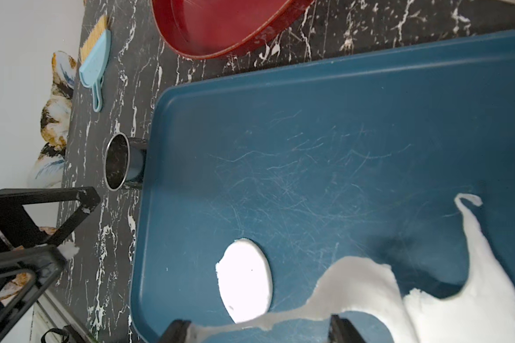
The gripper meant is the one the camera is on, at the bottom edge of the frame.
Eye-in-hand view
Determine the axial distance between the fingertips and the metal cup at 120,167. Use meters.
I'd say 0.286 m.
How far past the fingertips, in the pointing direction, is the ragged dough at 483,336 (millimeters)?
Approx. 33 mm.
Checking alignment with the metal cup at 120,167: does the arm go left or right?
Left, I think.
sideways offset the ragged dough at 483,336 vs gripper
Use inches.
4.3 in right, roughly.
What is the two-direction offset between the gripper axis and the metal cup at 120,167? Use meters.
Go 0.188 m left and 0.091 m down.
